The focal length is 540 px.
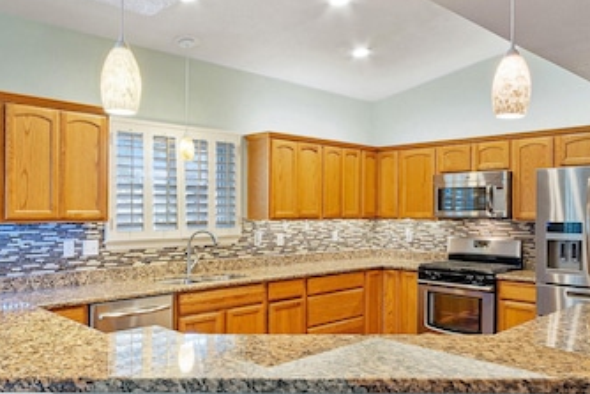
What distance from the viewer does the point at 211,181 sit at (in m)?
4.66

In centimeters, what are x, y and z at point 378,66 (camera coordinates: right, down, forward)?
(82, -127, 518)

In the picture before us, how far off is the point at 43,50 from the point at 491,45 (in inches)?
147

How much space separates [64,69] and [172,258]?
164 centimetres

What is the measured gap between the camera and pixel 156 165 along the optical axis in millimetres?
4258

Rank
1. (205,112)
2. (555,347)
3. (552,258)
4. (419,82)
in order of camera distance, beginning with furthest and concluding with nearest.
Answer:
(419,82) → (205,112) → (552,258) → (555,347)

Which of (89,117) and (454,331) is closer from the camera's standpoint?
(89,117)

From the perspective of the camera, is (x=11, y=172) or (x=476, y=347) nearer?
(x=476, y=347)

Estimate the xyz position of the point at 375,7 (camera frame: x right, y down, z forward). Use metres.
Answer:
(0.59, -1.37, 3.89)

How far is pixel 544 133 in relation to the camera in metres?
4.53

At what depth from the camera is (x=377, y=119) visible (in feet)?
20.6

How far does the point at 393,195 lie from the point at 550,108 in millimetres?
1750

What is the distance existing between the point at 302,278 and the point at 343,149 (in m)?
1.57

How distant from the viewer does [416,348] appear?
4.61ft

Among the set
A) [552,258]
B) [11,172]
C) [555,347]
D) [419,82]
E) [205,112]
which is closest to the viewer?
[555,347]

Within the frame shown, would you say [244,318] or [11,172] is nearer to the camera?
[11,172]

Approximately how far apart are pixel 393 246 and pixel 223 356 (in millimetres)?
4911

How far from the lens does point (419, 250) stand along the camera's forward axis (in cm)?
581

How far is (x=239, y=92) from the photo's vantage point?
495 cm

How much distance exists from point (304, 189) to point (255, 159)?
55cm

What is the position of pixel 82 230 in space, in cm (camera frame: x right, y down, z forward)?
(-151, 24, 385)

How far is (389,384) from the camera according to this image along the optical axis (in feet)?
3.66

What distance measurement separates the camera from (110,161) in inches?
156
